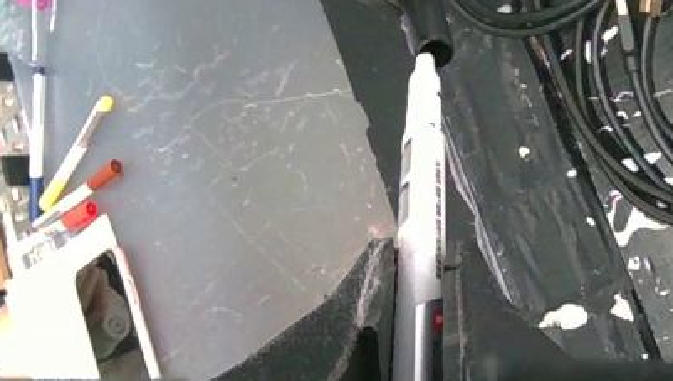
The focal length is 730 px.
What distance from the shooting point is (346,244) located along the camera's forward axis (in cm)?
47.0

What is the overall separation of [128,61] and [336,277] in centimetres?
27.3

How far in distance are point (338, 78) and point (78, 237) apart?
32.9cm

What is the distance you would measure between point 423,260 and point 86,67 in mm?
587

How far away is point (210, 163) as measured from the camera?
557 millimetres

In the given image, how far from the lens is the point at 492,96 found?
394 mm

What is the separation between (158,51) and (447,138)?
27.8 cm

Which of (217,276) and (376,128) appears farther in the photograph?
(217,276)

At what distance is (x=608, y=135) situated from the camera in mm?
345

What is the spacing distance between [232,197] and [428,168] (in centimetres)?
39.6

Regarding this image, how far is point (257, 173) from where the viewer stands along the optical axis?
0.523m

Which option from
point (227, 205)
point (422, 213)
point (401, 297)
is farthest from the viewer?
point (227, 205)

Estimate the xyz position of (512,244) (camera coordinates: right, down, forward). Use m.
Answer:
(0.097, 0.030, 0.390)

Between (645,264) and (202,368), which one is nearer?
(645,264)

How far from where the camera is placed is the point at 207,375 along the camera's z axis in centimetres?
57.6

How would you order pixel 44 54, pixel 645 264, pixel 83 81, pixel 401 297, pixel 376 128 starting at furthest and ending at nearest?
pixel 44 54 > pixel 83 81 > pixel 376 128 > pixel 645 264 > pixel 401 297

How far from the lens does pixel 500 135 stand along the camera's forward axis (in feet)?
1.286

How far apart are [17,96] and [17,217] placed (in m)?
0.115

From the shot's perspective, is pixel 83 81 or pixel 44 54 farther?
pixel 44 54

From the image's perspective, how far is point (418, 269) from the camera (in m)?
0.135

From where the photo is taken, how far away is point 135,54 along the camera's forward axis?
61.5 centimetres

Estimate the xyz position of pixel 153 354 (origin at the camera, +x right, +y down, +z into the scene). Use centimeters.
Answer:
(-14.2, 13.0, 61.4)

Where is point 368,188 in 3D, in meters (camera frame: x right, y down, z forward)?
(0.021, -0.001, 0.455)
